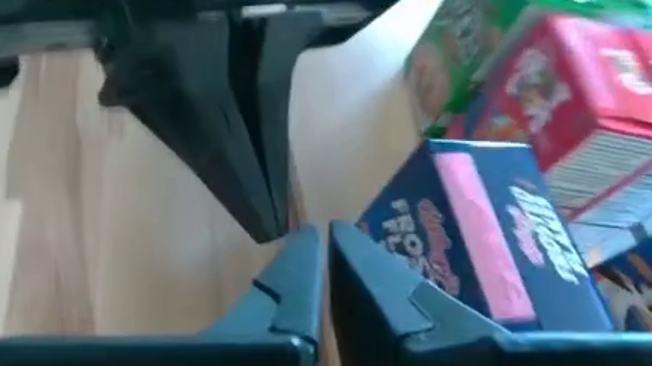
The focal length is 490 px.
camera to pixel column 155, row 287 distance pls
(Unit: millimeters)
Somewhere near 272 millimeters.
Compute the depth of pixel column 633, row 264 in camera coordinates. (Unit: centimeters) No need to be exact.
The camera is 25 centimeters from pixel column 633, row 264.
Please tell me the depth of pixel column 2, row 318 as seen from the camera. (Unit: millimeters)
It's about 238 millimeters away.
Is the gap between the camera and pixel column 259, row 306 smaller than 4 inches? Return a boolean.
true
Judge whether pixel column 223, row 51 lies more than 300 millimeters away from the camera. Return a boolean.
false
